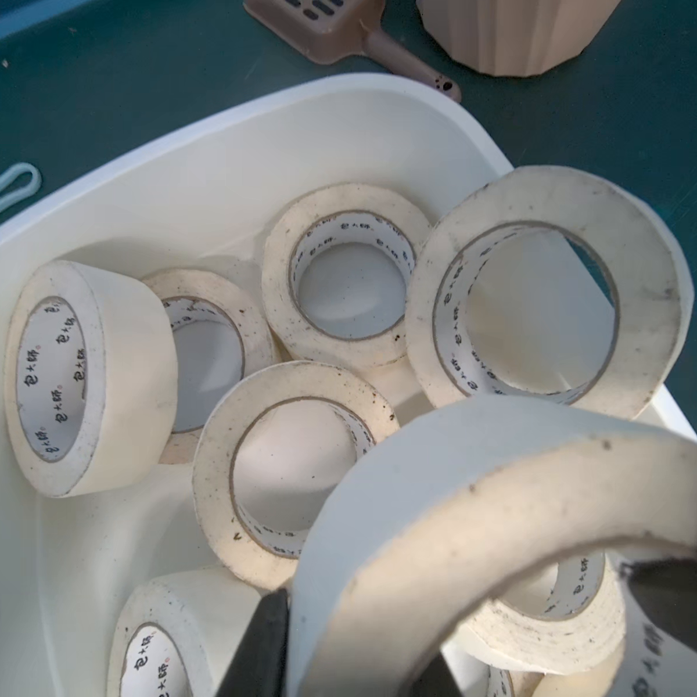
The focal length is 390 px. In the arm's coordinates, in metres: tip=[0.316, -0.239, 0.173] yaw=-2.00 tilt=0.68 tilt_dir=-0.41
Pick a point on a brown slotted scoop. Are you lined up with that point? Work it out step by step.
Brown slotted scoop: at (333, 30)
Where the gripper would land if lowered vertically: (350, 583)
Offset right in the image: about -0.014 m
Offset up in the image: about 0.321 m
Image right, in the arm's axes = (cos(yaw), sin(yaw)) = (cos(-2.00), sin(-2.00)) = (-0.416, -0.909)
Image up, in the arm's axes = (-sin(yaw), cos(yaw)) = (0.909, -0.416)
Move = offset right * image right + offset up * image up = -0.014 * (-0.416, -0.909) + 0.321 * (0.909, -0.416) = (0.298, -0.121) m
Goal = tip + move = (0.316, -0.239) + (0.298, -0.121) = (0.614, -0.360) m
Distance to move = sqrt(0.298^2 + (-0.121)^2) = 0.322 m
Lined up (within 0.02 m)? 0.322 >= 0.02, so no
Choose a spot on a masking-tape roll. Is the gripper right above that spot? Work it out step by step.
Masking-tape roll: at (89, 378)
Where the gripper would land if lowered vertically: (350, 583)
Offset right in the image: about -0.120 m
Offset up in the image: about 0.061 m
Image right, in the arm's axes = (cos(yaw), sin(yaw)) = (cos(-2.00), sin(-2.00)) = (-0.416, -0.909)
Image up, in the arm's axes = (-sin(yaw), cos(yaw)) = (0.909, -0.416)
Move = offset right * image right + offset up * image up = -0.120 * (-0.416, -0.909) + 0.061 * (0.909, -0.416) = (0.105, 0.084) m
Goal = tip + move = (0.316, -0.239) + (0.105, 0.084) = (0.421, -0.155) m
Distance to move = sqrt(0.105^2 + 0.084^2) = 0.134 m
Lined up (within 0.02 m)? 0.134 >= 0.02, so no
